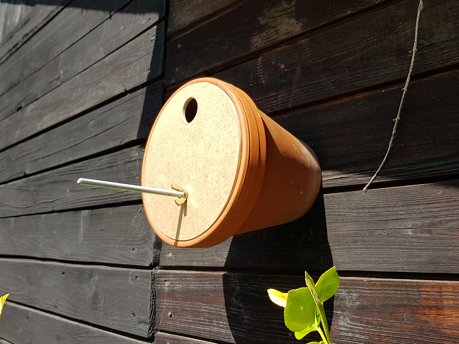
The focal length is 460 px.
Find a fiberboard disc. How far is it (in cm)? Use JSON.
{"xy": [191, 159], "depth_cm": 51.8}
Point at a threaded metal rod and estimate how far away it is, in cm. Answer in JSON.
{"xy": [129, 187], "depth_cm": 48.3}
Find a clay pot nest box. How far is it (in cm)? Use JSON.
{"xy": [221, 168], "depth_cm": 48.9}
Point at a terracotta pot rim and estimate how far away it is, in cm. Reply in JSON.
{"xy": [242, 176], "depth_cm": 47.2}
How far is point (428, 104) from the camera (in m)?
0.566
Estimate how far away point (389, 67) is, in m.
0.602
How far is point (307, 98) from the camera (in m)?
0.677
